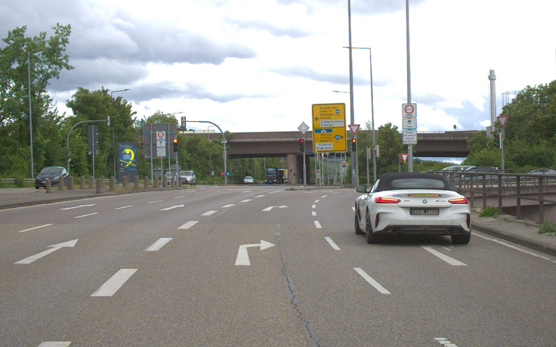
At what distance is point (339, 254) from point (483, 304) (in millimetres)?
6149

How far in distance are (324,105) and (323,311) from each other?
59749mm

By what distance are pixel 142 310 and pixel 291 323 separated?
1643mm

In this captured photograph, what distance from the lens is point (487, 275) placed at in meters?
14.2

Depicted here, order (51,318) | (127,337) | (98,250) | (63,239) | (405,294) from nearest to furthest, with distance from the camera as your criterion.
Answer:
(127,337) → (51,318) → (405,294) → (98,250) → (63,239)

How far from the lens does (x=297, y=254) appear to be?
17.1m

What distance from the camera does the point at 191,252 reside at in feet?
57.1

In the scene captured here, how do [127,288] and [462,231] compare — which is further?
[462,231]

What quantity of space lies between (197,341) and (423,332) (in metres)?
2.04

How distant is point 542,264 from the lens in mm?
15742

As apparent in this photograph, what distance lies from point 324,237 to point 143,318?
36.5ft

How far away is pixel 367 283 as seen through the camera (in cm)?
1314

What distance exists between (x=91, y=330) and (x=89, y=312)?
995 millimetres

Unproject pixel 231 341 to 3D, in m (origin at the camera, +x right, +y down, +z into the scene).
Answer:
(-0.40, 1.44, 8.99)

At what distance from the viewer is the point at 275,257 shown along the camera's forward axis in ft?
55.2

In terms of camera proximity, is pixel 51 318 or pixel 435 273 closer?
pixel 51 318

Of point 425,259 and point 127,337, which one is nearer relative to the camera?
point 127,337

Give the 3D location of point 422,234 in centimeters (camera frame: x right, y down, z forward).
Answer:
(248, 103, 1794)

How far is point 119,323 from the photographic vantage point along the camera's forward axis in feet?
32.1

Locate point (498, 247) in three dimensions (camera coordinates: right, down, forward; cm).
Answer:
(400, 133, 1895)

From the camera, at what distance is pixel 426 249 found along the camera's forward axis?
18.3m

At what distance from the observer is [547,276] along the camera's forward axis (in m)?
14.1

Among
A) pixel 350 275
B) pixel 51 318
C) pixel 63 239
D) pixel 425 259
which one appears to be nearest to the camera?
pixel 51 318
